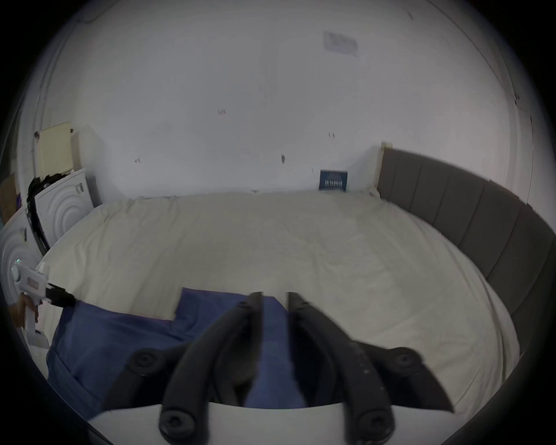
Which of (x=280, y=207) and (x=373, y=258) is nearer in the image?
(x=373, y=258)

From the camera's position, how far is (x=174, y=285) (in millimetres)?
308

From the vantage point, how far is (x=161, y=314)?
0.240 meters

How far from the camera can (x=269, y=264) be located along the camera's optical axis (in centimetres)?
38.6

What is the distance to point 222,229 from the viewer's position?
1.737 ft

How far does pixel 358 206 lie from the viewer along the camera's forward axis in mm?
698

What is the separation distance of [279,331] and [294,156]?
0.845 metres

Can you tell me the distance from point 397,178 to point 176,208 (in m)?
1.093

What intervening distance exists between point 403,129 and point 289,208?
0.978 m

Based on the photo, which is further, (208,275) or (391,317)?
(208,275)

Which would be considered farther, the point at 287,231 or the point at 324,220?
the point at 324,220

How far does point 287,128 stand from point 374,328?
2.989ft

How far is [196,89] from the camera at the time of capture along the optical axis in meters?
0.639

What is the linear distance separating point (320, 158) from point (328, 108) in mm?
296

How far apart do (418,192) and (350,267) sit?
0.511 meters

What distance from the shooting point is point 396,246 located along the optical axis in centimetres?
41.5

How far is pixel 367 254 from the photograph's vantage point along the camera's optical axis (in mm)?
401

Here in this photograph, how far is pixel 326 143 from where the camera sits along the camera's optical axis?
83.7 centimetres

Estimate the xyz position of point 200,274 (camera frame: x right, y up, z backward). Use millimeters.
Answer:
(-182, -121, -348)

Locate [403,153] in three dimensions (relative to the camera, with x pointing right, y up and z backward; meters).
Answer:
(0.616, 0.344, -0.610)

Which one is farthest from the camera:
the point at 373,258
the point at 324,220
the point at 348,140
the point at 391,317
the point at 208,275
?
the point at 348,140

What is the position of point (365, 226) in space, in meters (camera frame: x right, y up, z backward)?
(0.309, -0.011, -0.534)

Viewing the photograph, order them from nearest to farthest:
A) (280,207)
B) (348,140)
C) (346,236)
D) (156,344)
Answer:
1. (156,344)
2. (346,236)
3. (280,207)
4. (348,140)
